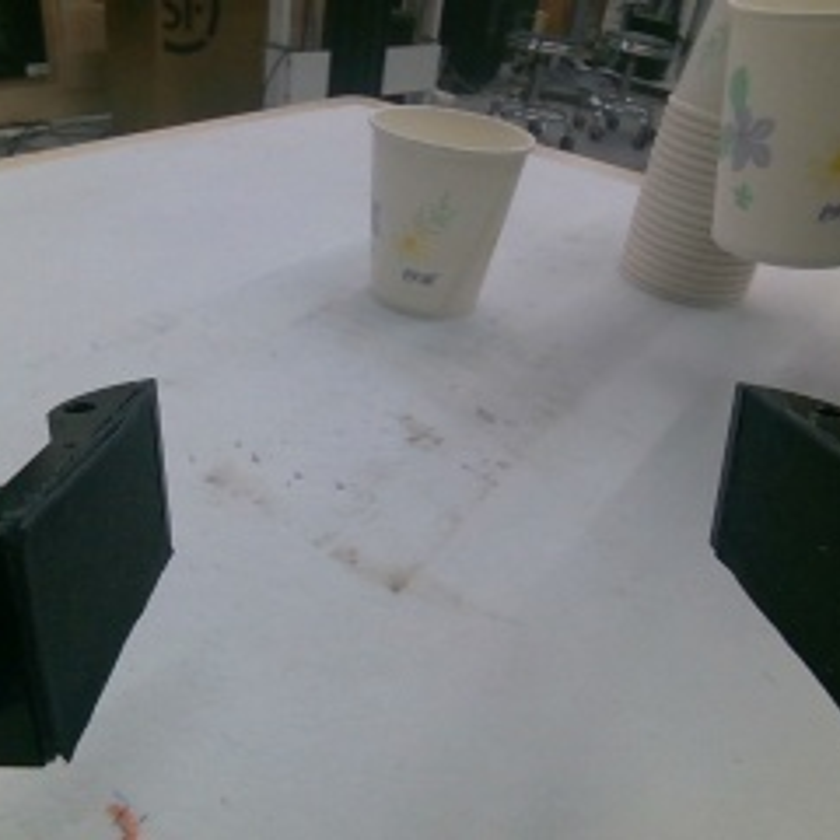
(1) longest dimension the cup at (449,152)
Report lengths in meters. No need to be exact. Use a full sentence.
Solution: Lengthwise, the cup at (449,152) comes in at around 0.10 m.
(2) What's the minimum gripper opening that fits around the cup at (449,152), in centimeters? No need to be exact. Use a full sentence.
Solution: To fit around the cup at (449,152), the fingers should spread 6 cm.
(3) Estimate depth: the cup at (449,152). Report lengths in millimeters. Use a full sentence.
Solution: Seen from the camera, the cup at (449,152) lies at a depth of 306 mm.
